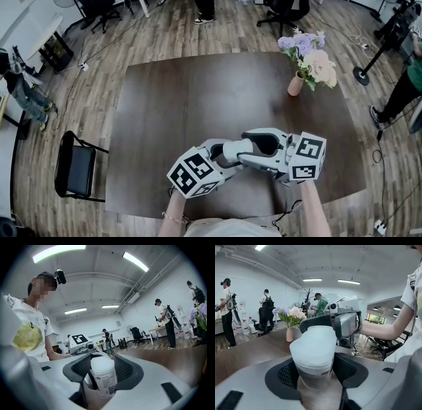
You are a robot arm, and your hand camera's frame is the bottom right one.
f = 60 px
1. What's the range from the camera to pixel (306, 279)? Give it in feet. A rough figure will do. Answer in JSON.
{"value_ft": 10}
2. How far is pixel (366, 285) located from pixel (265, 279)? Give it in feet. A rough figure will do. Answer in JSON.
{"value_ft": 20}
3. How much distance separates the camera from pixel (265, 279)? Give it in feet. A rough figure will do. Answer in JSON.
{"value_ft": 6}
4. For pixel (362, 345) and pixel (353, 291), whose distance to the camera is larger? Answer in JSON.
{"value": "pixel (353, 291)"}
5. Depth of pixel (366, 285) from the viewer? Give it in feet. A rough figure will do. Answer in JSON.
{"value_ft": 11}
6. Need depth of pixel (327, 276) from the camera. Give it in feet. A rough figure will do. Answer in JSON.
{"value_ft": 11}
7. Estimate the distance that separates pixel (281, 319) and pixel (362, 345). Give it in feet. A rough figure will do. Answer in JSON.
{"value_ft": 9}
